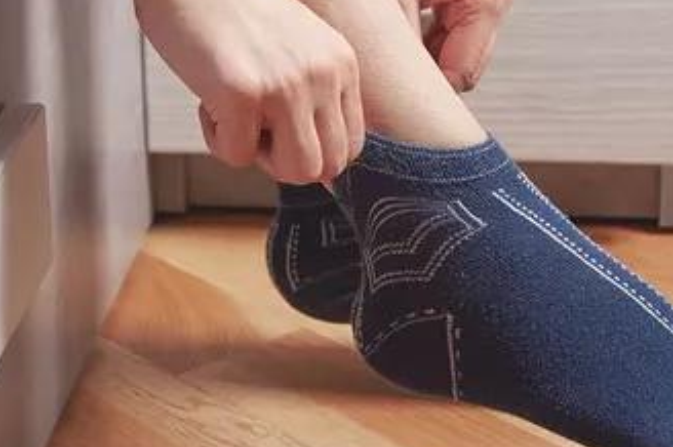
If I drew a straight line from the sock cuff @ 431,158 to the navy blue sock @ 561,324, how long would it be?
0.10 meters
